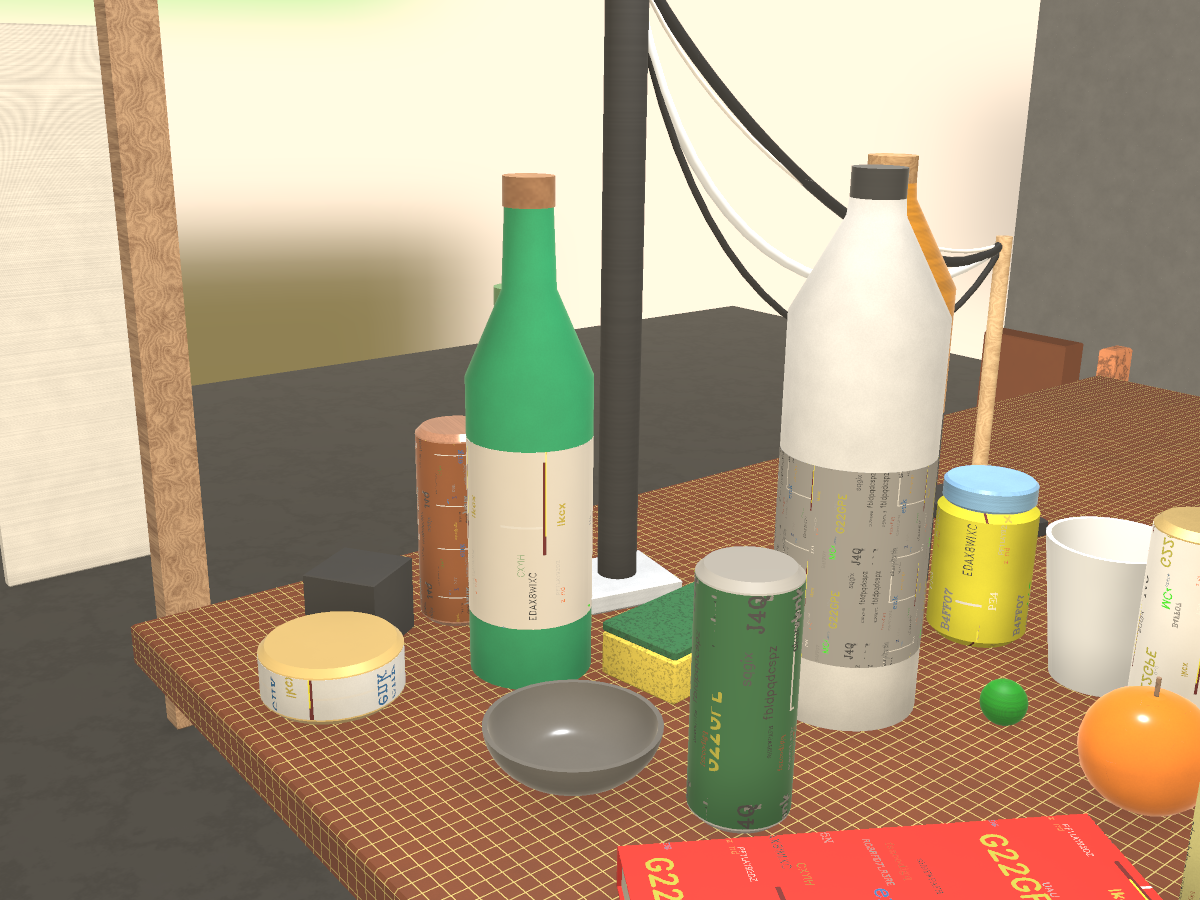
Query: Does the gap between the lens and the spot at (27, 459) exceed 5900 millimetres? (yes/no)
Result: no
Query: Can you estimate how far the bottle seen at (863, 456) is from the spot at (745, 579) in mm?
Result: That's roughly 124 millimetres.
Query: Estimate depth: the can seen at (744, 687). Answer in mm.
Result: That's 581 millimetres.
Query: Compute the norm of the vector from the block seen at (363, 586) to the can seen at (744, 687). Answer in mm.
Result: Around 287 millimetres, point to point.
Query: Which would the camera see as farther away: the spot at (1148, 726) or the block seen at (363, 586)?
Result: The block seen at (363, 586) is further away.
